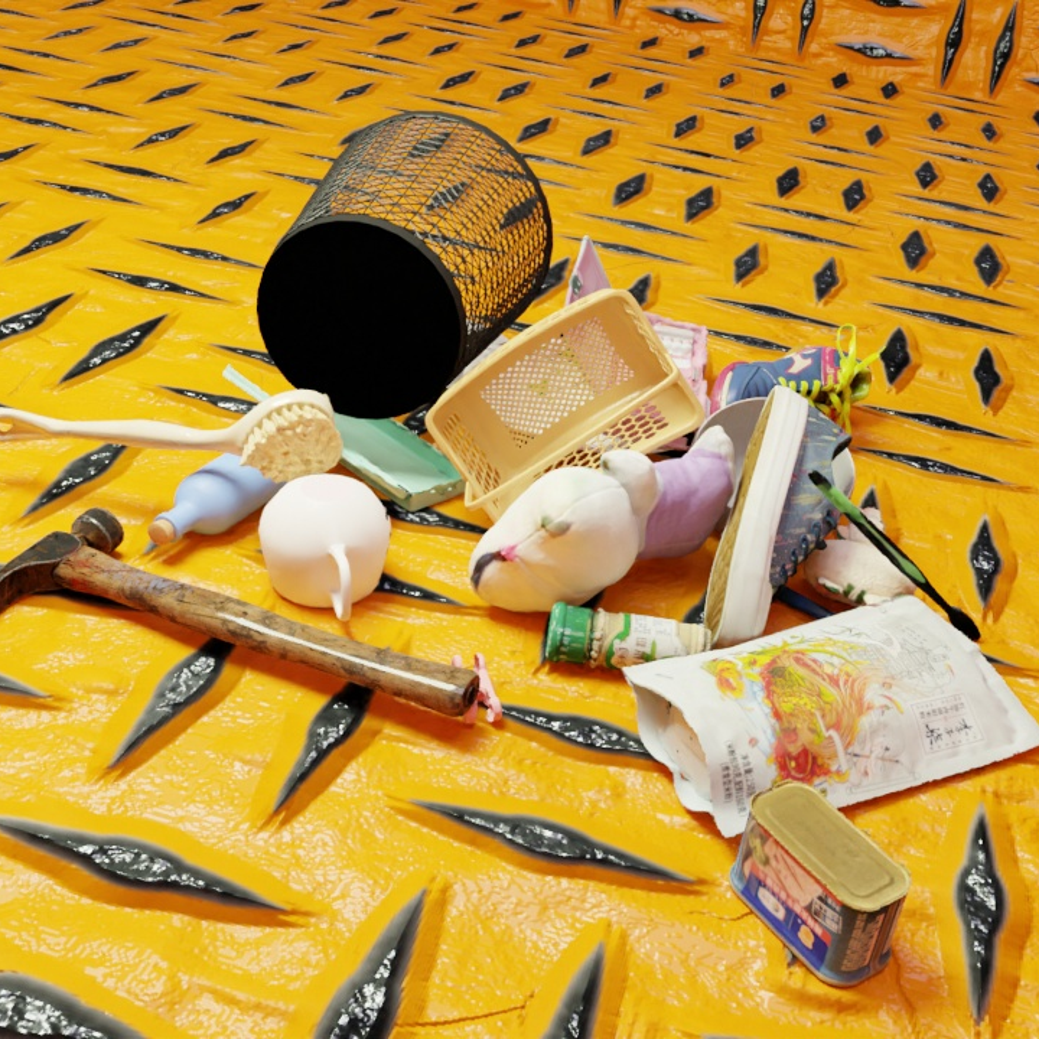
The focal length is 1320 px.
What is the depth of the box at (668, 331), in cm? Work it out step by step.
Opposite edges: (573, 260), (687, 445)
Actual size ~ 19.8 cm
Apparent size = sqrt((687 - 573)**2 + (445 - 260)**2) = 217 px
Depth = focal length * actual size / apparent size = 1320 * 19.8 / 217 = 120.4 cm
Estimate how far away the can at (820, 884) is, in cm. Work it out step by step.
Opposite edges: (746, 821), (890, 950)
Actual size ~ 10.5 cm
Apparent size = sqrt((890 - 746)**2 + (950 - 821)**2) = 193 px
Depth = focal length * actual size / apparent size = 1320 * 10.5 / 193 = 71.8 cm
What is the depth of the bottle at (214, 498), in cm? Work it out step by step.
Opposite edges: (153, 542), (260, 472)
Actual size ~ 9.5 cm
Apparent size = sqrt((260 - 153)**2 + (542 - 472)**2) = 128 px
Depth = focal length * actual size / apparent size = 1320 * 9.5 / 128 = 98.0 cm
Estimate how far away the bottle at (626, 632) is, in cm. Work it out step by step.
Opposite edges: (546, 630), (708, 649)
Actual size ~ 11.1 cm
Apparent size = sqrt((708 - 546)**2 + (649 - 630)**2) = 163 px
Depth = focal length * actual size / apparent size = 1320 * 11.1 / 163 = 89.9 cm
